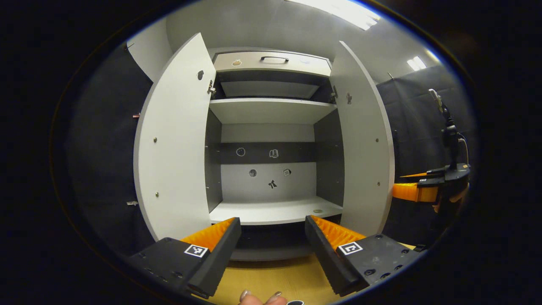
1. Taking depth into account, what's the distance between the point at 227,125 and the point at 208,84, in inches? Return JSON.
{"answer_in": 11.6}
2. From this vantage point, how far off is the point at 195,216, in inches? Return JSON.
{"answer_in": 11.3}
3. Could you estimate how far the point at 300,183 is from the camera, in inches? Return JSON.
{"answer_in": 26.5}
4. Is the point at 227,125 less than 10 inches away from where the picture was taken? Return JSON.
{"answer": false}
